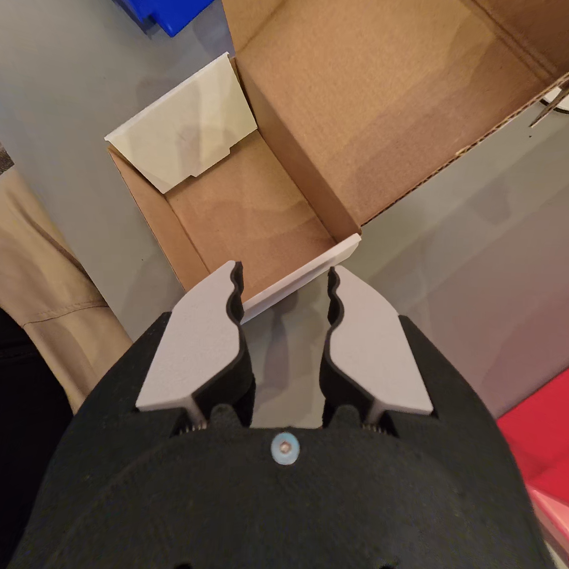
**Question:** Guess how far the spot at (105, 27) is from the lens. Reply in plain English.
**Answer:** 24.7cm.

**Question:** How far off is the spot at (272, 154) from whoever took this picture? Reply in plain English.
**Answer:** Estimated at 20.5cm.

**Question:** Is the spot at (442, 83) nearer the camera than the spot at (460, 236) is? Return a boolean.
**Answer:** True

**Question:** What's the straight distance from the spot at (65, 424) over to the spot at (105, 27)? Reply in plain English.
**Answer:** About 38.2cm apart.

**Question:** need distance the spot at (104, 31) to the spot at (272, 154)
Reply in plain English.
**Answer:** roughly 23.4cm

